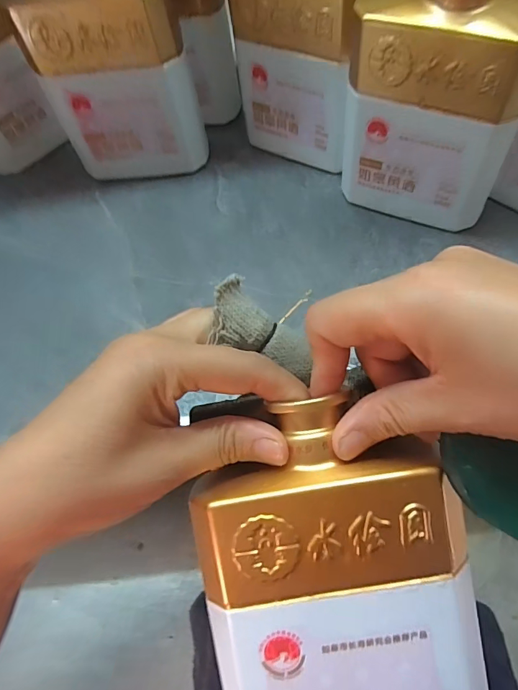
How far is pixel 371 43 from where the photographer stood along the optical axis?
25.4 cm

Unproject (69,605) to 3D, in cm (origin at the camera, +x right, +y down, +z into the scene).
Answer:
(-14.6, 20.4, 33.8)

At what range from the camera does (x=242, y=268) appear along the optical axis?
33.7 centimetres

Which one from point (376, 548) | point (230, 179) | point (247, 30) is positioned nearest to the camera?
point (376, 548)

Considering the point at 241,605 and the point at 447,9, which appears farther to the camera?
the point at 447,9

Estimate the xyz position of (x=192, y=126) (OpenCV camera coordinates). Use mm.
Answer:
(-54, -183, 372)

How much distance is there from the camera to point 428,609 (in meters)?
0.161

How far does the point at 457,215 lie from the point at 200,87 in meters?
0.256

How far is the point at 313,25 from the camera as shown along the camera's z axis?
291mm

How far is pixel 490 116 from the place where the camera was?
251 millimetres

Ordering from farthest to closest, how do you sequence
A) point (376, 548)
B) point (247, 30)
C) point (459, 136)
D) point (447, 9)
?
point (247, 30) → point (459, 136) → point (447, 9) → point (376, 548)

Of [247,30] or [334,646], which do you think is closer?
[334,646]

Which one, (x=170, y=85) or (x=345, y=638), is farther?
(x=170, y=85)

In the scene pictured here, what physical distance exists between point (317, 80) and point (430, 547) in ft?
1.055

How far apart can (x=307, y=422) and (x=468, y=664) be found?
0.115 m

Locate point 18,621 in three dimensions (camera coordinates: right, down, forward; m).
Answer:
(-0.178, 0.207, 0.325)

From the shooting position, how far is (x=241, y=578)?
167 mm

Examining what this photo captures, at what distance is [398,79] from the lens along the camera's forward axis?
26.2 cm

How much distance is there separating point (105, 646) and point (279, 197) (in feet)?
1.267

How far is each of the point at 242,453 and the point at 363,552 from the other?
0.203 ft

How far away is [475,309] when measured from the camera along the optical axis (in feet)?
0.418

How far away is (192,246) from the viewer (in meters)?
0.355

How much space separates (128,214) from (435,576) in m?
0.353
